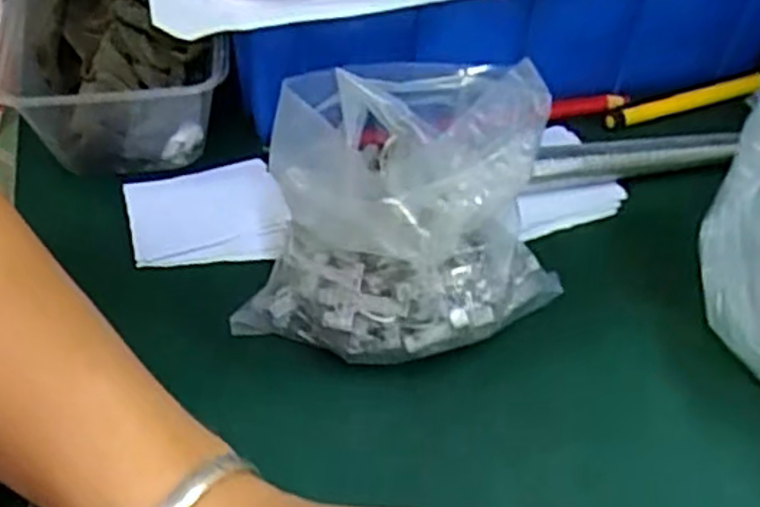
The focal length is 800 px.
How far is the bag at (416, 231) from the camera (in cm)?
32.2
